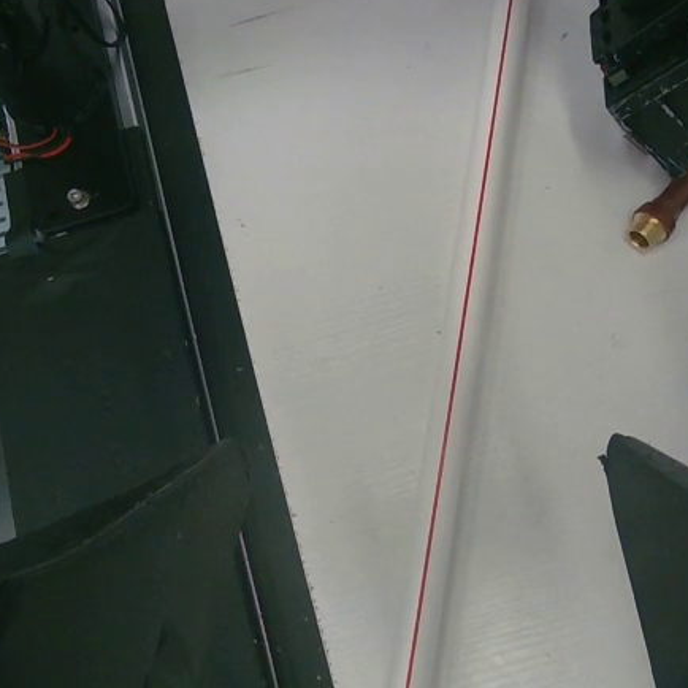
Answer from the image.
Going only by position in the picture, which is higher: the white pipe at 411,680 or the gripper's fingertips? The gripper's fingertips
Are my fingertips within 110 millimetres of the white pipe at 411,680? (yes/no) No
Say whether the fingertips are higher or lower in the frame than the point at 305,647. Higher
